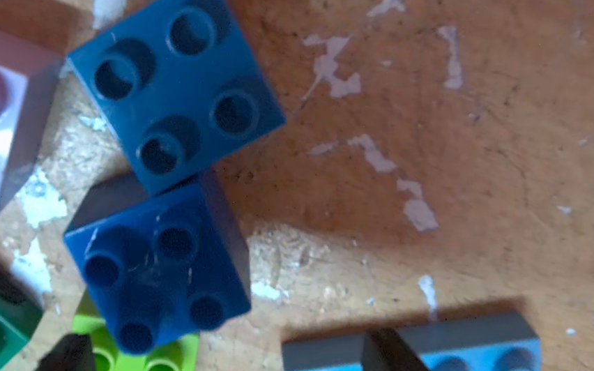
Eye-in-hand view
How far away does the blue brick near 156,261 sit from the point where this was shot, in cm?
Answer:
Close to 10.0 cm.
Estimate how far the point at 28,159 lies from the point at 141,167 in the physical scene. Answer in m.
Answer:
About 0.034 m.
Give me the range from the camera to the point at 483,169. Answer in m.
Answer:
0.123 m.
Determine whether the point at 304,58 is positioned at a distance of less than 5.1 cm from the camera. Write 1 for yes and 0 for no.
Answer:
0
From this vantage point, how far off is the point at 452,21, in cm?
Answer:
The camera is 10.7 cm from the point at 452,21.
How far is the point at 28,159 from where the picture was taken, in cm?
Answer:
Looks like 10.2 cm.
